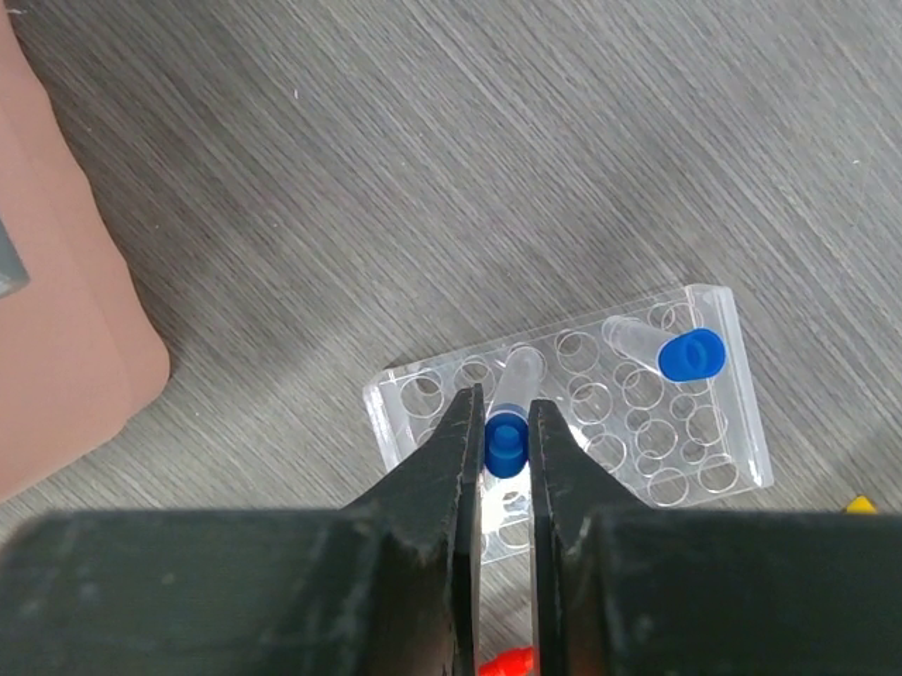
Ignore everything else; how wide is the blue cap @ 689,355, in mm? 17
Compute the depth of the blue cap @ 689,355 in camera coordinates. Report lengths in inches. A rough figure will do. 6
